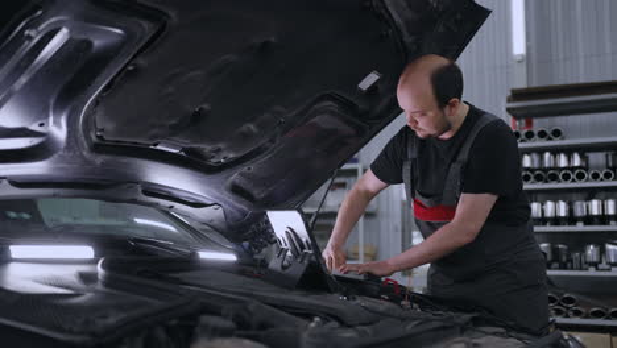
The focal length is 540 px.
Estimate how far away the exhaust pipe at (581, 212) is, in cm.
395.3
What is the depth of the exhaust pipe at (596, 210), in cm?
388.7
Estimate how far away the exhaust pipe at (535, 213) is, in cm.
403.9
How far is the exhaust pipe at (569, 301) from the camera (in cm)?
373.8
